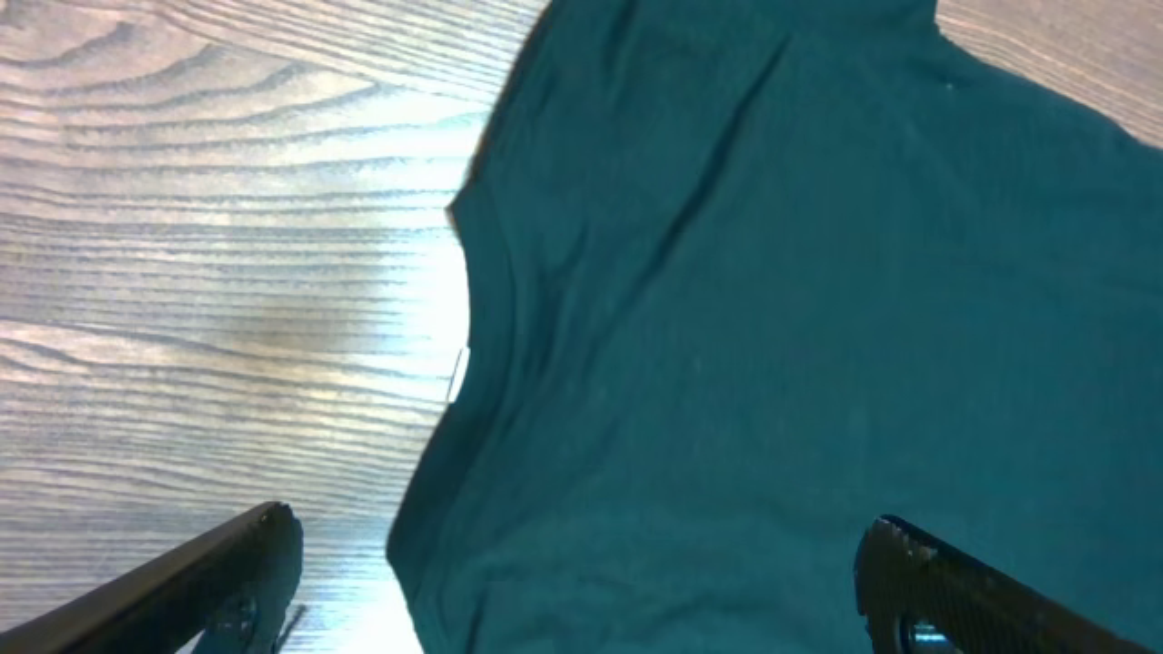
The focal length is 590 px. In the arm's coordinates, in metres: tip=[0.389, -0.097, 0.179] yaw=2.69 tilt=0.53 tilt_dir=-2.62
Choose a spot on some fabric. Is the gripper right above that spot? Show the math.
Fabric: at (813, 233)
Where the gripper would land: (454, 392)
Error right in the image ~ 0.195 m
Error up in the image ~ 0.082 m
Image right, in the arm's axes = (cos(yaw), sin(yaw)) = (cos(2.69), sin(2.69)) = (-0.900, 0.436)
Image up, in the arm's axes = (-sin(yaw), cos(yaw)) = (-0.436, -0.900)
Move = error right * image right + error up * image up = 0.195 * (-0.900, 0.436) + 0.082 * (-0.436, -0.900) = (-0.211, 0.011) m
Goal = tip + move = (0.389, -0.097) + (-0.211, 0.011) = (0.178, -0.086) m
Distance to move = sqrt((-0.211)**2 + 0.011**2) = 0.211 m
Lined up (within 0.02 m)? 0.211 >= 0.02, so no
